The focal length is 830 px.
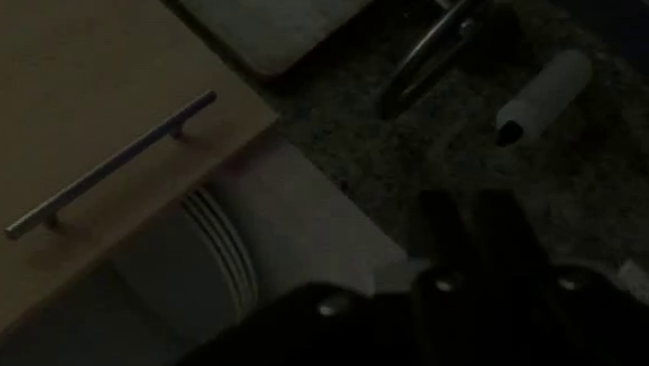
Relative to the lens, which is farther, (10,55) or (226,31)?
(226,31)

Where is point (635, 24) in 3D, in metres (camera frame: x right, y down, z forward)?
(0.454, -0.231, 1.214)

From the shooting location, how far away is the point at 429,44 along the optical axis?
0.929 meters

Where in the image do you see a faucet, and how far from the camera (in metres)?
(431, 48), 0.943 metres

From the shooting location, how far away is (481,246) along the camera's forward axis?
0.494 feet

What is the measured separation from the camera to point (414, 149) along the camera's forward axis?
1.127m

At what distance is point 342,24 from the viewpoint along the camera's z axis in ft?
3.818

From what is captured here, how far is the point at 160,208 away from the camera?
0.653 metres

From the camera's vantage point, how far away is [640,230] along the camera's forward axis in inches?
45.82

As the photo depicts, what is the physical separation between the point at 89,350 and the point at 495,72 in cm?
71.4

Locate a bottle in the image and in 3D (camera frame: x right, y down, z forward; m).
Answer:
[550,92], at (0.307, -0.123, 1.131)

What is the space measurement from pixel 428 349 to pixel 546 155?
1.116 meters

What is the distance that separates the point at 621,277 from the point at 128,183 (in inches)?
28.52

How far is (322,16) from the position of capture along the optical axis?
1.158 meters

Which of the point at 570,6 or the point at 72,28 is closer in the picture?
the point at 72,28

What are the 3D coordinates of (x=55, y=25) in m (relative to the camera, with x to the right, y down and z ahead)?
(-0.235, -0.137, 0.721)

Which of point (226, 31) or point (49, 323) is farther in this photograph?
point (226, 31)

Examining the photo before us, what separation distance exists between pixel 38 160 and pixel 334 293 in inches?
22.66

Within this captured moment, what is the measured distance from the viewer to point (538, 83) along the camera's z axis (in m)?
1.143
